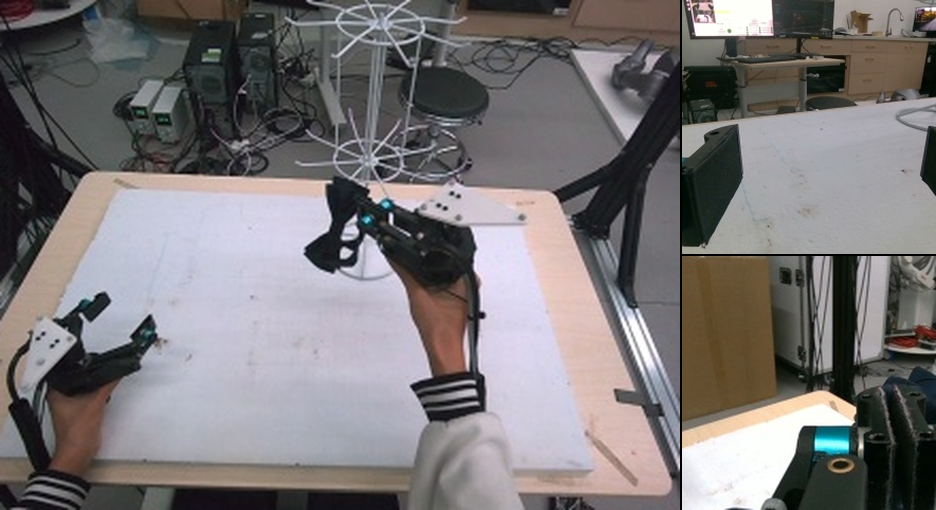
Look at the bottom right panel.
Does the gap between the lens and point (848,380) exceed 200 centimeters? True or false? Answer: False.
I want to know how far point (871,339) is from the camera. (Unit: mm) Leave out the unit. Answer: 2715
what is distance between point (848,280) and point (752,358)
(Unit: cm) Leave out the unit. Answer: 97.4
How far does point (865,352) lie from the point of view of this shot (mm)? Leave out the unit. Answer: 2715
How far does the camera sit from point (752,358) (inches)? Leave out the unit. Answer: 84.7
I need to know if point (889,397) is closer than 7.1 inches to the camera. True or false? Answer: True.
